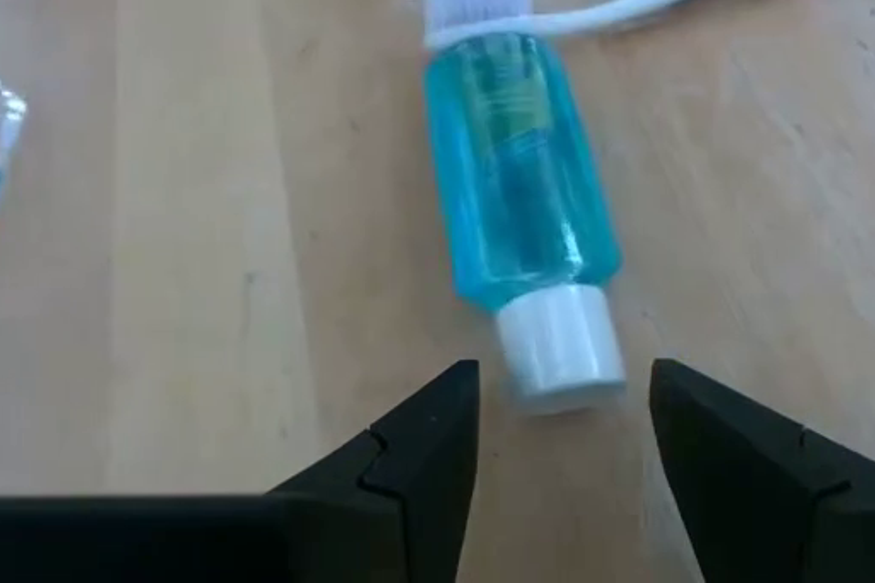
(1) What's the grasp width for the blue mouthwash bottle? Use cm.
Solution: approx. 3.4 cm
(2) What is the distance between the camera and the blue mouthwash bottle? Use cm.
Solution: approx. 11.0 cm
